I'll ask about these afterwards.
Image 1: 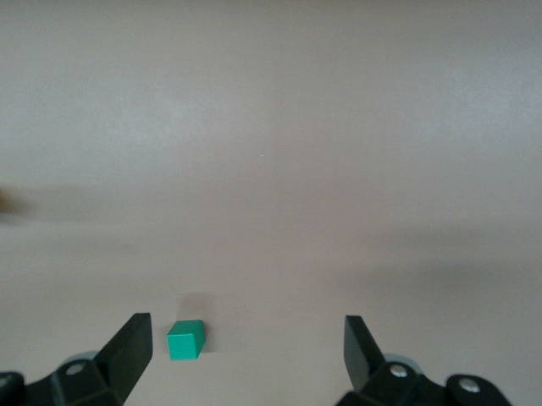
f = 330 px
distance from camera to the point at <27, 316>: 0.624 metres.
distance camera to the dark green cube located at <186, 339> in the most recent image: 0.556 metres.
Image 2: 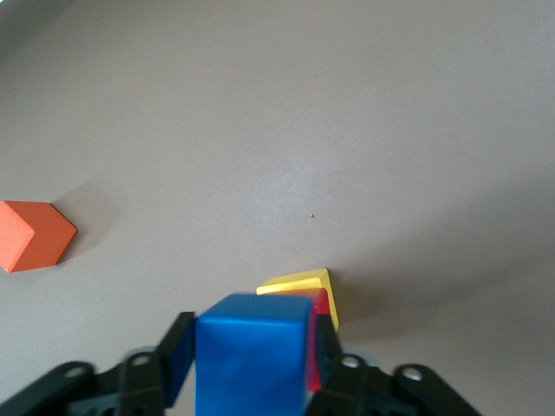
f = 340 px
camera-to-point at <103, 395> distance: 0.104 metres.
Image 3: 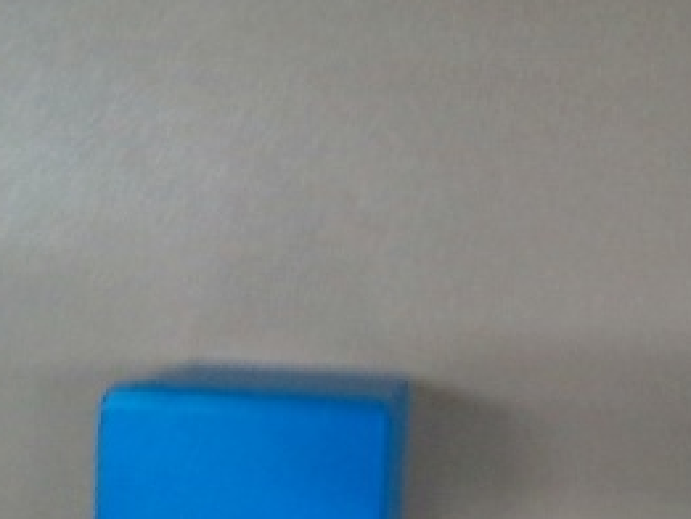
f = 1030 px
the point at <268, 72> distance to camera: 0.216 metres.
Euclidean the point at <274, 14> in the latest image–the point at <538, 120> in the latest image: 0.059 metres.
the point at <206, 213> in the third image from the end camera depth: 0.576 metres.
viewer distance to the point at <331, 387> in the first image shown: 0.611 metres.
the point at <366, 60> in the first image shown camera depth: 0.525 metres.
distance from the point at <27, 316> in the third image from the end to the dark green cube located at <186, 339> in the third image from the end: 0.332 metres.
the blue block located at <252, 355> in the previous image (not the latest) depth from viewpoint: 0.136 metres.
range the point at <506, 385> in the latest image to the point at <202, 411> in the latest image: 0.069 metres.
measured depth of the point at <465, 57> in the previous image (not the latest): 0.263 metres.
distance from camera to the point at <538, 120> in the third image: 0.210 metres.
